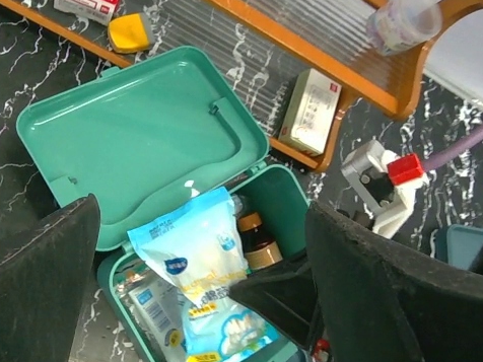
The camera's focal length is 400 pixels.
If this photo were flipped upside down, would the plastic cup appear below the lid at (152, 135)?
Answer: Yes
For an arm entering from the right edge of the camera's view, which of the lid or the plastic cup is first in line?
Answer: The plastic cup
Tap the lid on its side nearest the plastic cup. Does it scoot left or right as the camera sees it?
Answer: Left
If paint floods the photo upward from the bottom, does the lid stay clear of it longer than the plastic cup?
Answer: No
